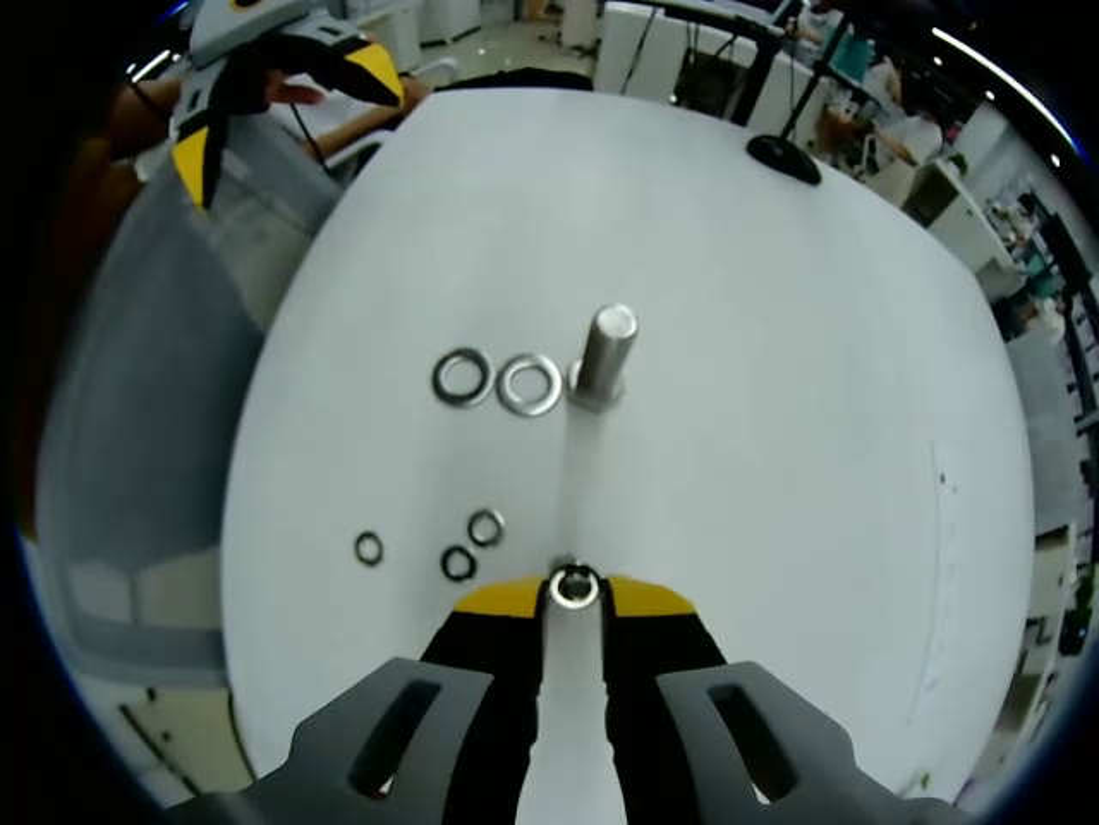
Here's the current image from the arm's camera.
How much jaw opening does the small washer at <524, 408> require? -> 3.5 cm
How far into the scene is the small washer at <524, 408>, counting from the camera? -> 19.2 cm
